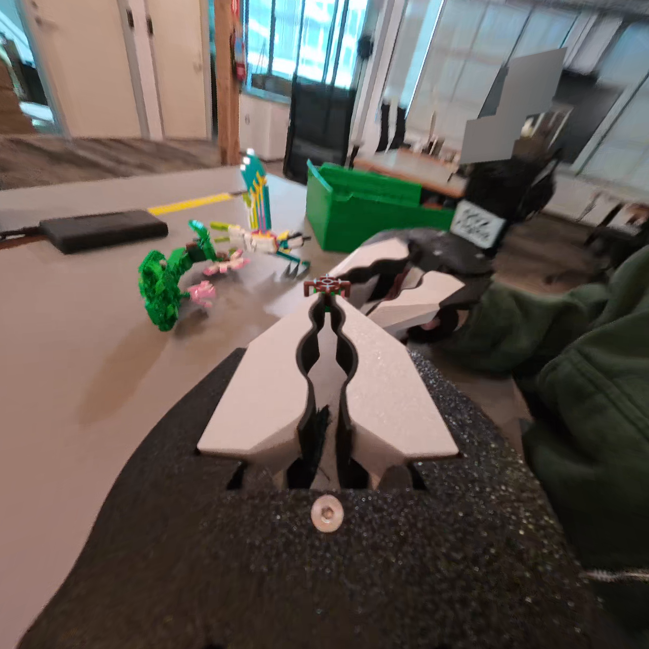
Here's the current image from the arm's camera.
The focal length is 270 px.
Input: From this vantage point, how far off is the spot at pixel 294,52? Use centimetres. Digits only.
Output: 461.8
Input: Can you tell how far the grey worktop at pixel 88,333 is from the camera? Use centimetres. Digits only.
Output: 24.5
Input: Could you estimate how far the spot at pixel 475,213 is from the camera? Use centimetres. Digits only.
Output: 22.6
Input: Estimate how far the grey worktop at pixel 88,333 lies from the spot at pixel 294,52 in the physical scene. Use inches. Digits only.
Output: 250.6
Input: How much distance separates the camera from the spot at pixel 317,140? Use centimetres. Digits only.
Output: 202.7
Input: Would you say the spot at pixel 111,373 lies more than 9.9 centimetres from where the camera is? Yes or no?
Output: Yes
